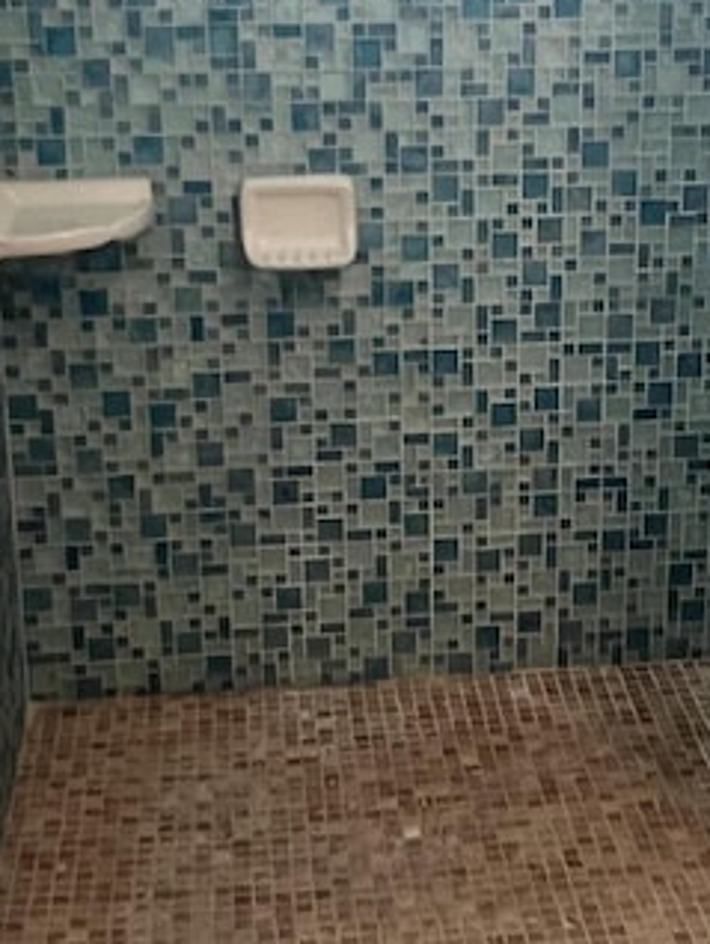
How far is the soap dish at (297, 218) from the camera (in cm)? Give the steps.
Edges: (237, 222), (359, 222)
Actual size: about 17.2 cm
Apparent size = 359 - 237 = 122 px
Focal length: about 1930 px
Depth = focal length * actual size / apparent size = 1930 * 17.2 / 122 = 272.1 cm
